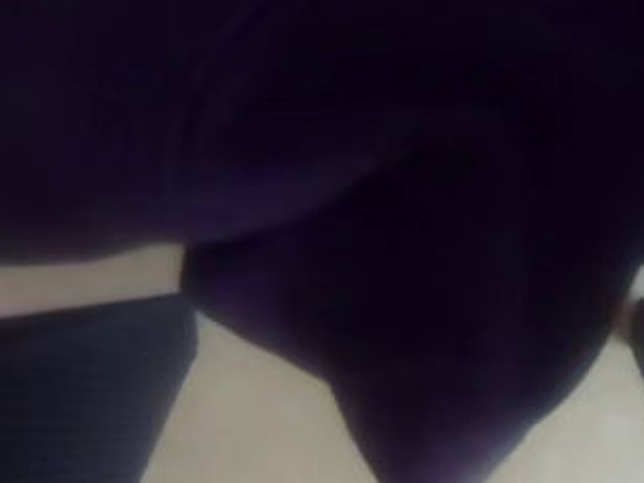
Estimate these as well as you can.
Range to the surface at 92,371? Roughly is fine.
Approximately 9 cm.

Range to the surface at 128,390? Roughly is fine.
Approximately 10 cm.

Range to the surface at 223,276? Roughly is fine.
Approximately 11 cm.

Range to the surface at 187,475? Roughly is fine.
Approximately 14 cm.

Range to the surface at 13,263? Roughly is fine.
Approximately 14 cm.

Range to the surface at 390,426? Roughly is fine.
Approximately 10 cm.

